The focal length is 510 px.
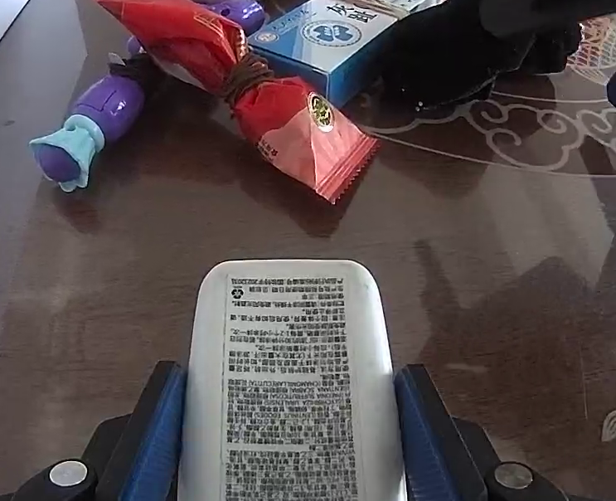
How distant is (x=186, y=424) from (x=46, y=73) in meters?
0.187

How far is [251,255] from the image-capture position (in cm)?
14.9

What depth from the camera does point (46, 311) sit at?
13.4 cm

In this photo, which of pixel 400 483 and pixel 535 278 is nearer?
pixel 400 483

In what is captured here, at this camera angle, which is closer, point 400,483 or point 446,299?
point 400,483

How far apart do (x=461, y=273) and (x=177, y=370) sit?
0.290 ft

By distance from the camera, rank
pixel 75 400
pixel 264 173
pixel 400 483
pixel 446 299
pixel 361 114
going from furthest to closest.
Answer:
pixel 361 114
pixel 264 173
pixel 446 299
pixel 75 400
pixel 400 483

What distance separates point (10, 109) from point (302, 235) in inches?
5.72

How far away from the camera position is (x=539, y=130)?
7.62 inches

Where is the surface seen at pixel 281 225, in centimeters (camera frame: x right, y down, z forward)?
(-0.8, -0.8, 15.7)

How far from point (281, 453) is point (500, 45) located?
5.89 inches

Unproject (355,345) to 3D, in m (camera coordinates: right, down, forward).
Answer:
(0.011, 0.021, 0.113)

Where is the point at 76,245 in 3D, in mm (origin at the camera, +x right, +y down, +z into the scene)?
(-73, -2, 149)

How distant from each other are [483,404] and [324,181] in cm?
8.0

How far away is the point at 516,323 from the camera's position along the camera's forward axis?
13.9 centimetres

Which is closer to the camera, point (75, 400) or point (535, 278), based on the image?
point (75, 400)

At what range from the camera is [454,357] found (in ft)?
0.434

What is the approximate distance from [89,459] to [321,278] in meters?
0.069

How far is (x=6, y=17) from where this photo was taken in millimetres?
233

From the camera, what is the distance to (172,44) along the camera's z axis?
0.165 metres

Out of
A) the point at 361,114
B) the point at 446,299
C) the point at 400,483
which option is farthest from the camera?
the point at 361,114

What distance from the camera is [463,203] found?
0.166 m

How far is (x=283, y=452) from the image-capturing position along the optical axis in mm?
98
